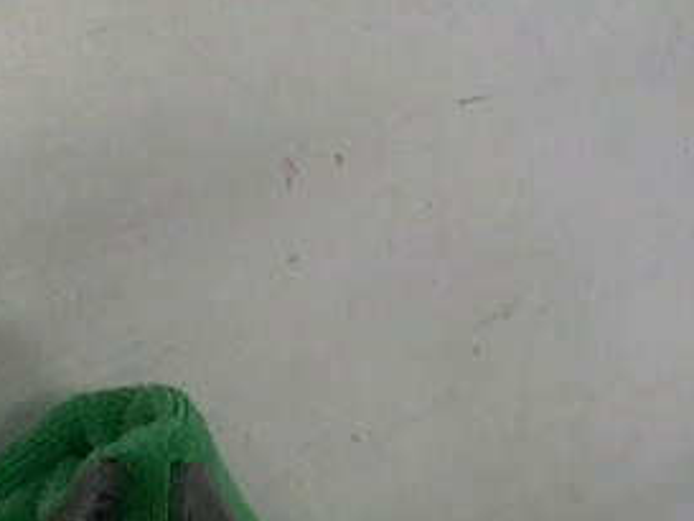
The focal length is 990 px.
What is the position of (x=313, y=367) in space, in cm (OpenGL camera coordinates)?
(-0.8, -2.6, -23.8)

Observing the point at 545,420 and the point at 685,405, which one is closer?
the point at 545,420

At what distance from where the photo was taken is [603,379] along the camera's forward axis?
1.010ft

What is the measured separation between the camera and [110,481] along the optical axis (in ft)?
0.419

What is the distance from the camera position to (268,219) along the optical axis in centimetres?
22.9

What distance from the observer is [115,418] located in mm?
194

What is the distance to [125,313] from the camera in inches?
8.08

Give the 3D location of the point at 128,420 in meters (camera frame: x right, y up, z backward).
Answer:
(-0.044, -0.032, -0.194)

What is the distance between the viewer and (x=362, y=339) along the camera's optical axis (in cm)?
24.7

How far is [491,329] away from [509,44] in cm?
7.7

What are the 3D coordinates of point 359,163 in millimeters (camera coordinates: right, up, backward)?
(2, 23, -246)

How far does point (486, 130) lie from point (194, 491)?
17.3cm

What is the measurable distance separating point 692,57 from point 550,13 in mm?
68

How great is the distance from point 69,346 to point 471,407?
0.119 meters

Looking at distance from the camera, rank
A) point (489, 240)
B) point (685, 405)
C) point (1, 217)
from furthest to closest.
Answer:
point (685, 405), point (489, 240), point (1, 217)

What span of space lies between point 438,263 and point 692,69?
12.5 cm

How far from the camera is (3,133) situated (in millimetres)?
188

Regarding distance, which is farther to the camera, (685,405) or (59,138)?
(685,405)

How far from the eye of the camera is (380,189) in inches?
9.84

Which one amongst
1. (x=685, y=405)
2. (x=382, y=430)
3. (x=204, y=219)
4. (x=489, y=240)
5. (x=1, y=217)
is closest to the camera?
(x=1, y=217)

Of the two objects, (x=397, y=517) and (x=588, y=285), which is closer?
(x=397, y=517)

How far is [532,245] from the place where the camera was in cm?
28.6

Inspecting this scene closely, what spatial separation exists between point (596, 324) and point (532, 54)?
0.081m
